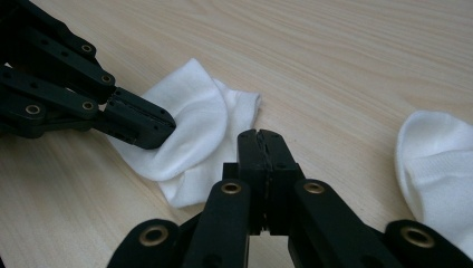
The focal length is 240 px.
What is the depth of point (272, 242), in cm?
12.6
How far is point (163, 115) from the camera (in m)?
0.148
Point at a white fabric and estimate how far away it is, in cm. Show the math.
Pixel: (212, 109)
Edge pixels: (149, 179), (224, 84)
Apparent span = √((224 − 149)² + (179 − 84)²) = 121 px
Actual span ≈ 8.6 cm
Distance from the camera = focal length × actual span ÷ apparent span = 240 × 8.6 ÷ 121 = 17.1 cm
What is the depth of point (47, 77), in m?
0.133
